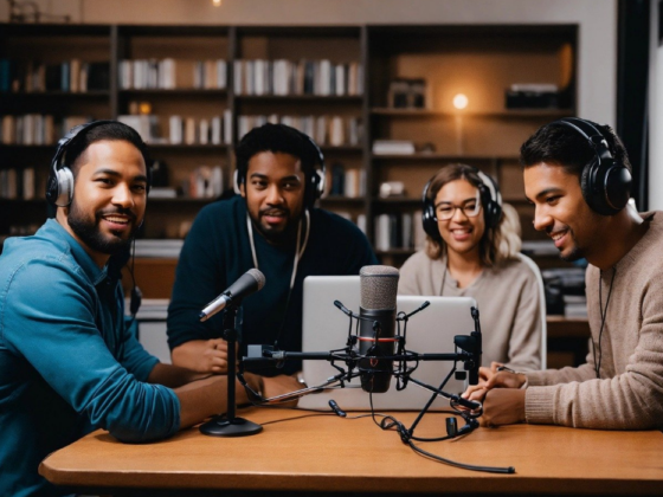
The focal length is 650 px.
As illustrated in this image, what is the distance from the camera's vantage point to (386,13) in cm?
485

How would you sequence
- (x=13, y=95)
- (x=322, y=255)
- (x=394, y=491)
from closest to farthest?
(x=394, y=491), (x=322, y=255), (x=13, y=95)

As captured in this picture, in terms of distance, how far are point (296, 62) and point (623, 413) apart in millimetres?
4007

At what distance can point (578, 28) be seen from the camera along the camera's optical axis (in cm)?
455

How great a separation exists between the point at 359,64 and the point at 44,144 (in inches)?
91.8

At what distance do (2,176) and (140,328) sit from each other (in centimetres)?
230

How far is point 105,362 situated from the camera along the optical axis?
47.9 inches

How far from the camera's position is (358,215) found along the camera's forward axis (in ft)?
16.0

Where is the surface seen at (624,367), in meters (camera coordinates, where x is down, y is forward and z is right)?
(0.28, 1.51, 0.68)

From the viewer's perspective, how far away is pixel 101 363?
1.21 metres

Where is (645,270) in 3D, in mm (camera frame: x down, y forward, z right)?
(47, 1411, 680)

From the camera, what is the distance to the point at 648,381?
51.2 inches

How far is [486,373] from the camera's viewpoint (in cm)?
146

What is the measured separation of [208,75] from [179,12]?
2.00 ft

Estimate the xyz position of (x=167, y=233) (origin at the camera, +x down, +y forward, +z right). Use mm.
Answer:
(-111, 4876, -1231)

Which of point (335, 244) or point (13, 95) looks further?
point (13, 95)

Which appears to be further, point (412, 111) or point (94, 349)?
point (412, 111)

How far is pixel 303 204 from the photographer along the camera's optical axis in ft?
6.79

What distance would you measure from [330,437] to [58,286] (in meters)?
0.61

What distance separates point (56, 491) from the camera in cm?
129

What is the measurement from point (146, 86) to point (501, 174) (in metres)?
2.68

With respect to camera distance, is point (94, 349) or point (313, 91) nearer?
point (94, 349)

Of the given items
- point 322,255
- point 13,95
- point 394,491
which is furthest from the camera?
point 13,95
